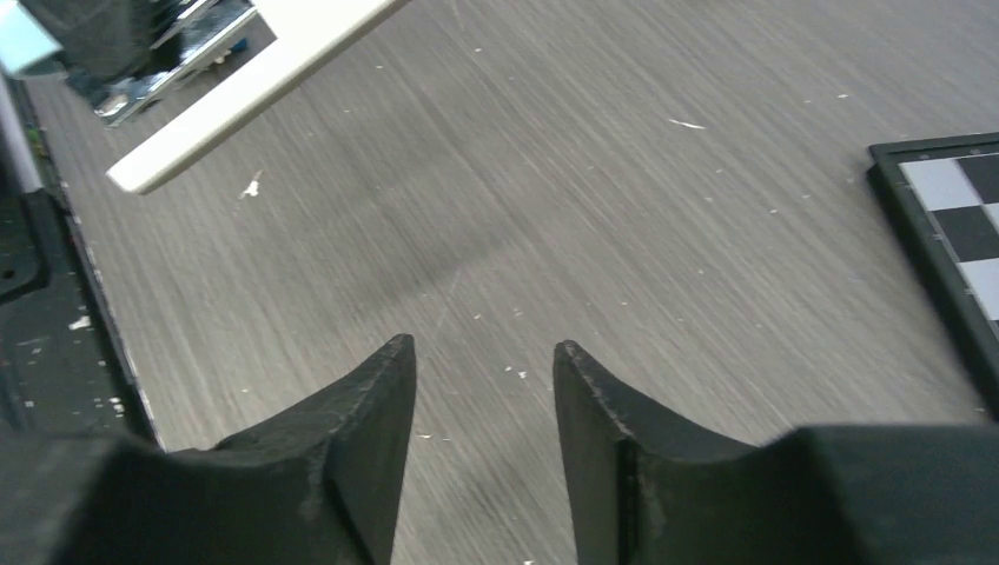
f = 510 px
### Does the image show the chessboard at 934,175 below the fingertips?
No.

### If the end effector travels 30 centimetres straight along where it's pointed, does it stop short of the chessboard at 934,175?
no

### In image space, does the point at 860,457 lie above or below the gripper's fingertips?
In the image, the point at 860,457 is below the gripper's fingertips.

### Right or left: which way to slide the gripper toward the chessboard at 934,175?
That's right.

